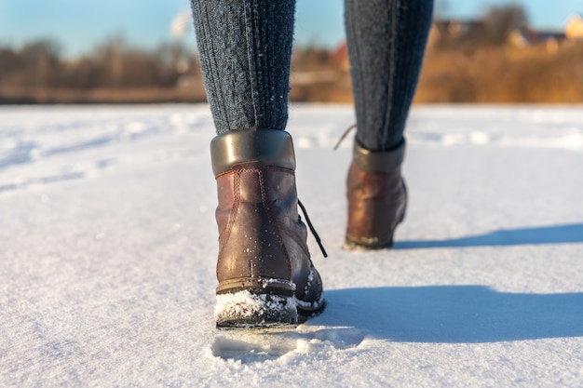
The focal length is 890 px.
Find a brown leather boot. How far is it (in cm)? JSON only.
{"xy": [261, 233], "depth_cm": 94.8}
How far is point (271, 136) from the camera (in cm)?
96.5
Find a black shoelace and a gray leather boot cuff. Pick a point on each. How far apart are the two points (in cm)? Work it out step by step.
Black shoelace: pixel (312, 229), depth ≈ 102.9 cm
Gray leather boot cuff: pixel (251, 149), depth ≈ 95.5 cm
Gap across the image ≈ 11.1 cm
Depth gap = 102.9 − 95.5 = 7.4 cm
Straight-line distance = √(gap across the image² + depth gap²) = √(11.1² + 7.4²) = 13.3 cm
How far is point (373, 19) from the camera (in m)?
1.24
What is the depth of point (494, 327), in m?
0.97
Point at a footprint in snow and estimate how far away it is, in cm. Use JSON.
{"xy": [282, 341], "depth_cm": 92.2}
